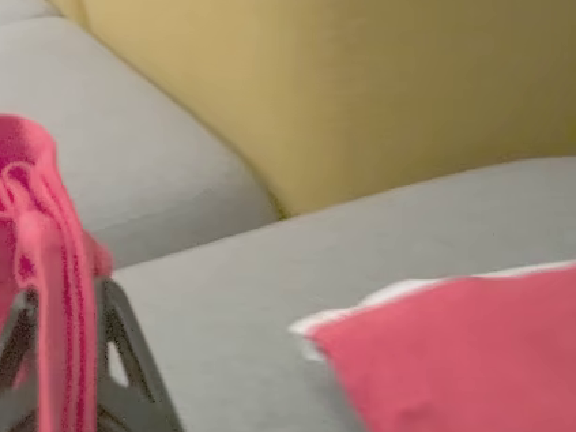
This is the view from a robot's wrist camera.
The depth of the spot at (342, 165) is 56 centimetres.
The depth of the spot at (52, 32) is 117 centimetres.
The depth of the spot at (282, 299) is 34 centimetres.
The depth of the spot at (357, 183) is 56 centimetres.
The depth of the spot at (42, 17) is 150 centimetres.
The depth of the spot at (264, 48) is 57 centimetres.
